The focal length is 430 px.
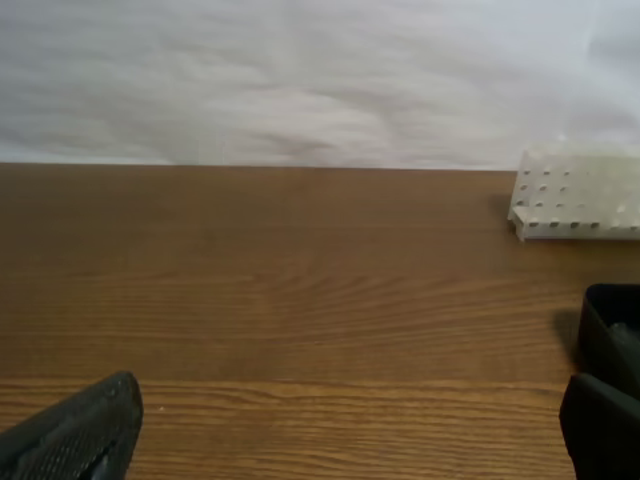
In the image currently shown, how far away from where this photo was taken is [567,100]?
55.4cm

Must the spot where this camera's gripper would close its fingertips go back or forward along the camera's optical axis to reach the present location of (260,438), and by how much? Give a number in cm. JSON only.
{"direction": "forward", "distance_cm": 17.5}

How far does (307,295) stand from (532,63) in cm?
42.2

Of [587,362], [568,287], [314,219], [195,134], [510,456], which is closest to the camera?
[510,456]

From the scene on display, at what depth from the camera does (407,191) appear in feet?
1.840

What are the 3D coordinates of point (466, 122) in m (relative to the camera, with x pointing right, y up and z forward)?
(0.201, 0.162, 0.581)

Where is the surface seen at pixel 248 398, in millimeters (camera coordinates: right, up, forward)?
(-48, -108, 297)

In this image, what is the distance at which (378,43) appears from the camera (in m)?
0.537

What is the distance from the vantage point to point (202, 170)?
63.4 centimetres

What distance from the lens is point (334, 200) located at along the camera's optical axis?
0.543 meters

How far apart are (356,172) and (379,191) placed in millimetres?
66

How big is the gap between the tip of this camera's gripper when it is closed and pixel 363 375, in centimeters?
22.3

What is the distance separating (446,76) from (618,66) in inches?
8.71

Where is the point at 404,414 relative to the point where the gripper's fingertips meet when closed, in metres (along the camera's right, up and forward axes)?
(0.049, -0.079, 0.184)

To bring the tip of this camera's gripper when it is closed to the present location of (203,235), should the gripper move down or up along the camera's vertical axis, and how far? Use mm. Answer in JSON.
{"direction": "up", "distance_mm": 41}

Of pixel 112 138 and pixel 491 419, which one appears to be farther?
pixel 112 138

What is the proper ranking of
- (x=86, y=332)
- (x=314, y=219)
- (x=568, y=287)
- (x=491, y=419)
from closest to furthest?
(x=491, y=419)
(x=86, y=332)
(x=568, y=287)
(x=314, y=219)

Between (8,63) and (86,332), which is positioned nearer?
(86,332)

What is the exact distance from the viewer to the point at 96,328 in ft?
1.186

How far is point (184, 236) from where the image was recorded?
479 mm

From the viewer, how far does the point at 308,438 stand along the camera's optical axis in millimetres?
269

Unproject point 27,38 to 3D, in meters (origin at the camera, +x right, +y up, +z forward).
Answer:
(-0.373, 0.259, 0.575)

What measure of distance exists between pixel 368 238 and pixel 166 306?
0.696 feet

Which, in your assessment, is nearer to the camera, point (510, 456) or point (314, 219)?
point (510, 456)

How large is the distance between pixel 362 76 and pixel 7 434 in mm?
556

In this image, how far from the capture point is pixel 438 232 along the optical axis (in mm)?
473

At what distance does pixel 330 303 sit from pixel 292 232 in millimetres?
127
